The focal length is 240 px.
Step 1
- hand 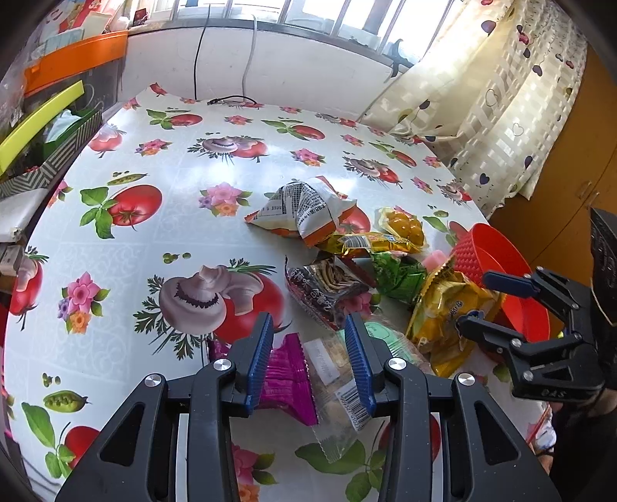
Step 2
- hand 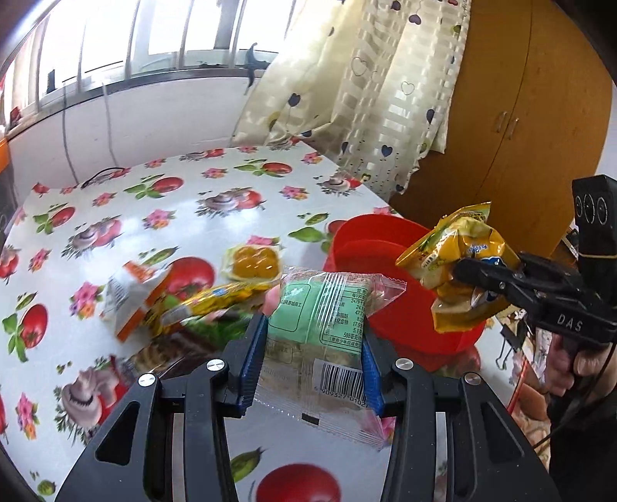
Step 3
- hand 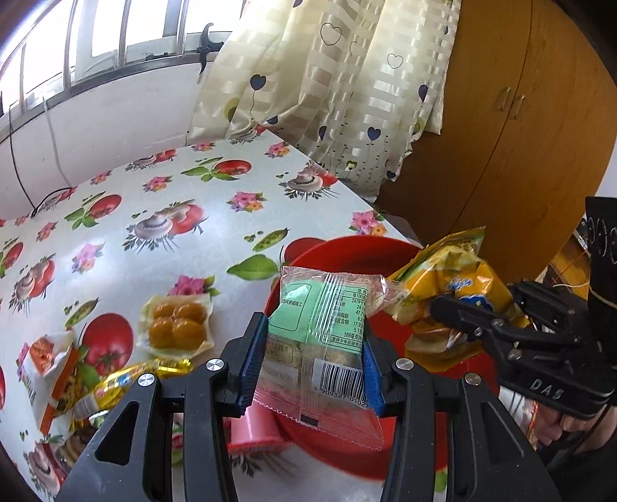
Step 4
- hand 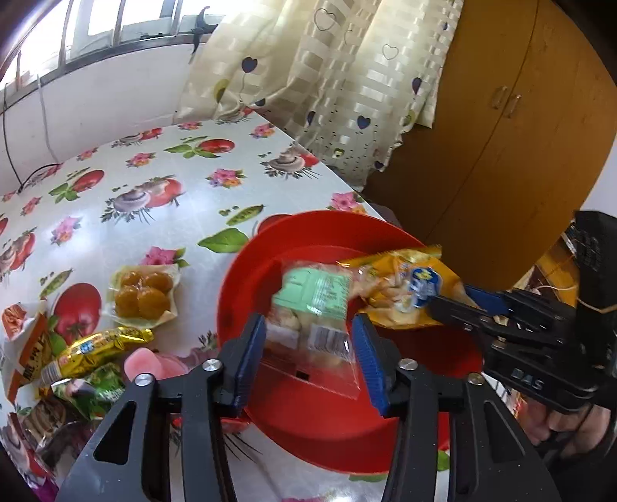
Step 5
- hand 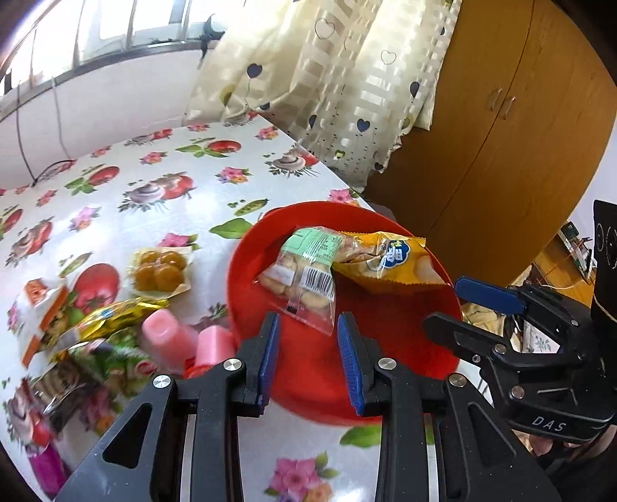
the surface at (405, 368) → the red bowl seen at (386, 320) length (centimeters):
16
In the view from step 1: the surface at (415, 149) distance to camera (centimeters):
58
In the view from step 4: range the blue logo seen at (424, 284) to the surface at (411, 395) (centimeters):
11
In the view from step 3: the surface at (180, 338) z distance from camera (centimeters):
16
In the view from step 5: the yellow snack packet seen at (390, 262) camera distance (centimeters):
20
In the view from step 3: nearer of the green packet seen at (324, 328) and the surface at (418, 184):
green packet seen at (324, 328)
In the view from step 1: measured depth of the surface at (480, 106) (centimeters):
41
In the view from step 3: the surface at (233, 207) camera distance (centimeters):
31
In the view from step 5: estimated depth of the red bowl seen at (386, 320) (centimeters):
22
